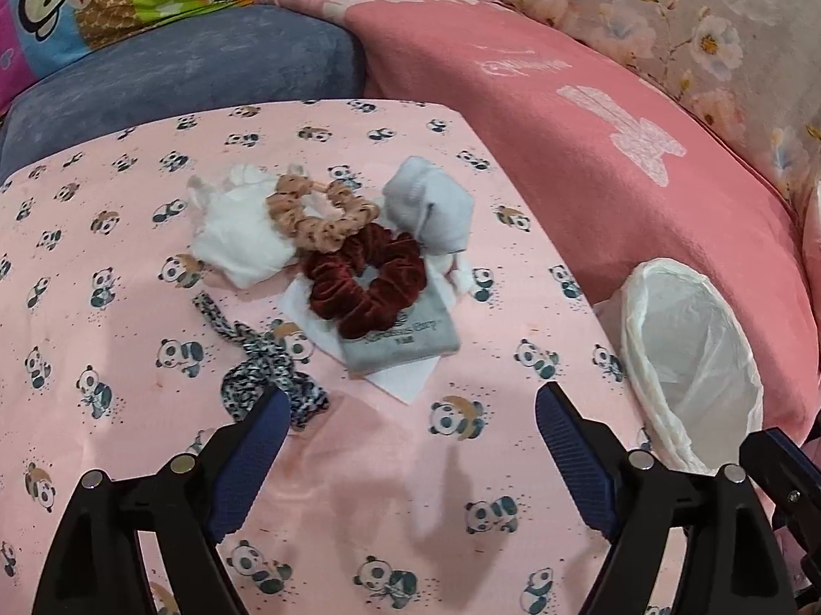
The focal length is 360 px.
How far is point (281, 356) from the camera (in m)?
0.189
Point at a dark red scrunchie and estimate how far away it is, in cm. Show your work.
Location: (361, 309)
Endpoints: (312, 310), (420, 255)
Span in the image = √((420 - 312)² + (310 - 255)²) = 121 px
True span ≈ 7.1 cm
Depth = focal length · true span / span in the image = 360 · 7.1 / 121 = 21.1 cm
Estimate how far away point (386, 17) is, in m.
0.517
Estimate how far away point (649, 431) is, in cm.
22.7
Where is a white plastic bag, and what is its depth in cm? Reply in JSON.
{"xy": [688, 360], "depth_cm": 37.7}
